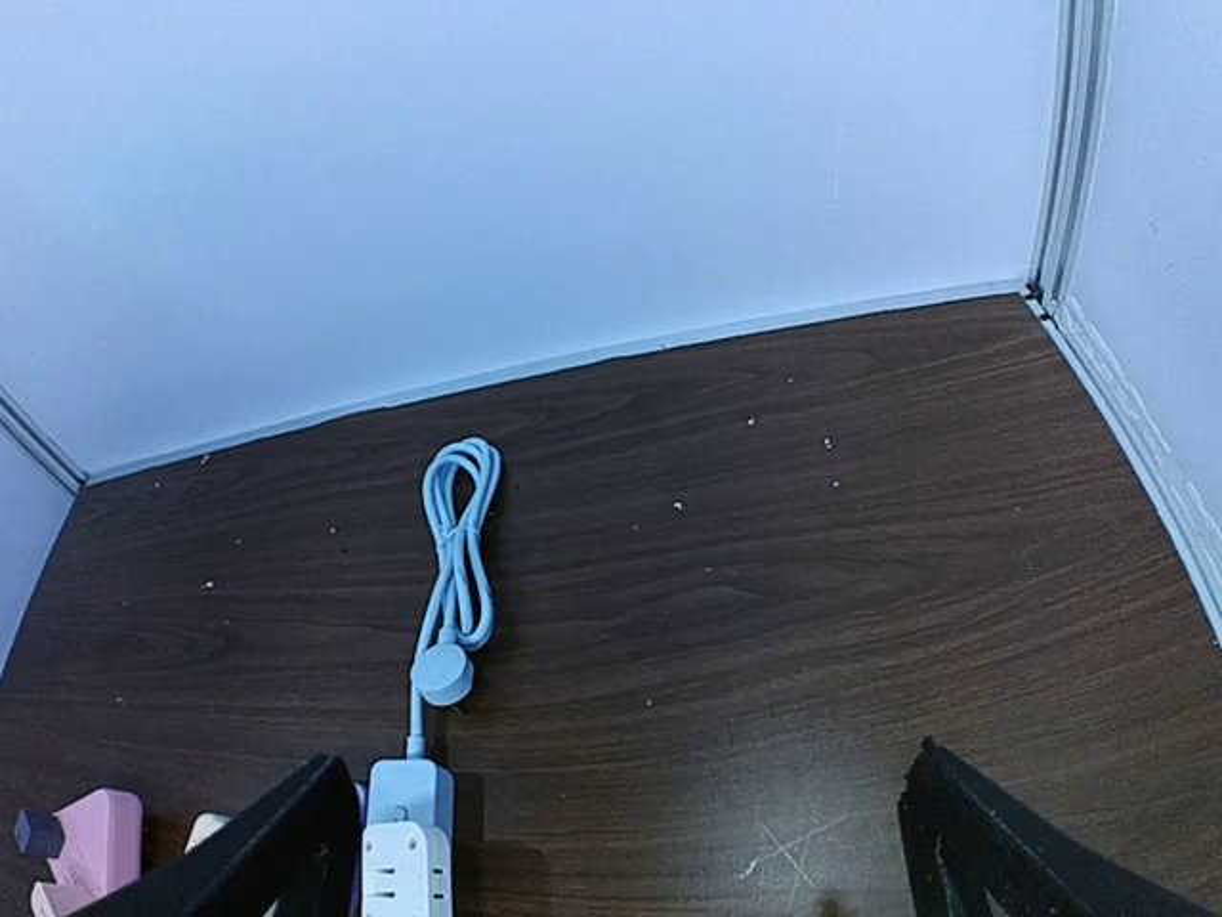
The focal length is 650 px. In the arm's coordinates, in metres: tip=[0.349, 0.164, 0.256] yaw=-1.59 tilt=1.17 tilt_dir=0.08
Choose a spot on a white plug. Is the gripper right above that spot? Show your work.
White plug: pixel (405, 854)
Going straight down, the gripper lands at: (751, 888)
Offset right in the picture ≈ -0.158 m
Offset up in the picture ≈ 0.013 m
Picture right, in the arm's axes = (cos(yaw), sin(yaw)) = (cos(-1.59), sin(-1.59)) = (-0.019, -1.000)
Picture up, in the arm's axes = (-sin(yaw), cos(yaw)) = (1.000, -0.019)
Move = offset right × picture right + offset up × picture up = -0.158 × (-0.019, -1.000) + 0.013 × (1.000, -0.019) = (0.016, 0.158) m
Target = tip + move = (0.349, 0.164) + (0.016, 0.158) = (0.365, 0.322) m
Length of the move = √(0.016² + 0.158²) = 0.159 m
Lined up (within 0.02 m)? 0.159 ≥ 0.02, so no
